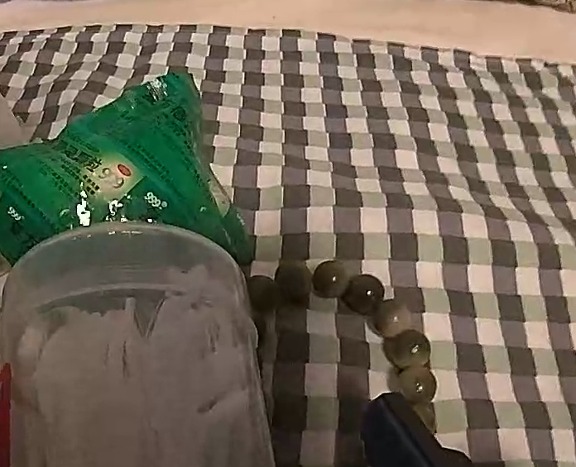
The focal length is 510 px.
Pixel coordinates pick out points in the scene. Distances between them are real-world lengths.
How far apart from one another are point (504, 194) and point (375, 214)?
6.1 centimetres

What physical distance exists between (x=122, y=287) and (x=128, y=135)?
0.061 meters

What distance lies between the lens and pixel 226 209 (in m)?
0.164

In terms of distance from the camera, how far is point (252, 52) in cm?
25.0

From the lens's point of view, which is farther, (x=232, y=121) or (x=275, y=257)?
(x=232, y=121)

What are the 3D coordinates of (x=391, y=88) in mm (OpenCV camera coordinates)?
(51, -69, 236)

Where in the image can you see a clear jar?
(146, 444)

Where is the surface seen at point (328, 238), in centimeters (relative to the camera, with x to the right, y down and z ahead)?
(1.4, 0.2, 17.5)

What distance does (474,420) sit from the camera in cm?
13.3

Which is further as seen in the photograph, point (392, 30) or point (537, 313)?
point (392, 30)

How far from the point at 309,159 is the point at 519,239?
0.286ft

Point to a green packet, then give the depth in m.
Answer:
(105, 179), 0.135 m

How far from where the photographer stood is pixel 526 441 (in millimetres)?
127

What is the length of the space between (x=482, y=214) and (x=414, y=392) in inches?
3.09

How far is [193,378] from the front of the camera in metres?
0.091

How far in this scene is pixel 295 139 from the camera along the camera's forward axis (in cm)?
20.9

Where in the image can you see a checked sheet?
[477,163]

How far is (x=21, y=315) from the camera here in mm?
96

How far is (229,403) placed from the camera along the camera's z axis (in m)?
0.092

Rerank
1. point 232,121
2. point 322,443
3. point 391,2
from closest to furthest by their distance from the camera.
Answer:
point 322,443, point 232,121, point 391,2
